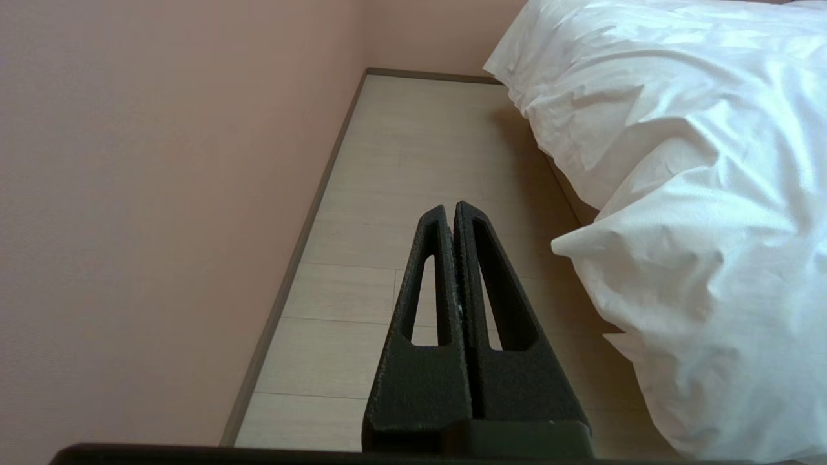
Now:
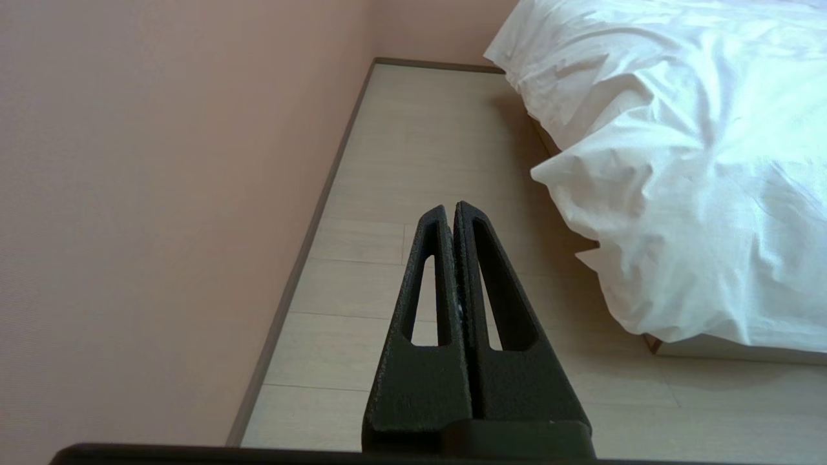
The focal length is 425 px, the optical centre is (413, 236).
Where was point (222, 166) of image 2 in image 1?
[134, 258]
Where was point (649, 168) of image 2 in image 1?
[717, 255]
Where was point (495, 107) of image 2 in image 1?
[495, 122]
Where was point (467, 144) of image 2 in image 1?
[466, 167]
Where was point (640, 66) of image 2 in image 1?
[690, 105]
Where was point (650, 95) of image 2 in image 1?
[713, 152]
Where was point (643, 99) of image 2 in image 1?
[703, 156]
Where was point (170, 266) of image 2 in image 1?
[20, 443]
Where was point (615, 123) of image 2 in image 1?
[666, 188]
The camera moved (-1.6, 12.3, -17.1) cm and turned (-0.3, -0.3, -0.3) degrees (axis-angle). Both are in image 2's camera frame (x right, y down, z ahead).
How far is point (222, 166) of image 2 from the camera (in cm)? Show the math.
In image 1: (134, 258)
Lens distortion: small
Corrected for the turn = (134, 258) rotated by (0.3, 0.3, 0.3) degrees = (137, 254)
Shift in y = 254 − 166 = 88 px
Pixels from centre = 254 − 236 = 18 px
Depth = (focal length × move down − pixels from centre × move ahead) / shift = (425 × 12.3 − 18 × (-17.1)) / 88 = (5227.5 − (-307.8)) / 88 = 5535.3 / 88 = 62.9 cm
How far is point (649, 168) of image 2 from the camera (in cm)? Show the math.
In image 1: (717, 255)
Lens distortion: small
Corrected for the turn = (717, 255) rotated by (0.3, 0.3, 0.3) degrees = (720, 254)
Shift in y = 254 − 168 = 86 px
Pixels from centre = 254 − 236 = 18 px
Depth = (focal length × move down − pixels from centre × move ahead) / shift = (425 × 12.3 − 18 × (-17.1)) / 86 = (5227.5 − (-307.8)) / 86 = 5535.3 / 86 = 64.4 cm
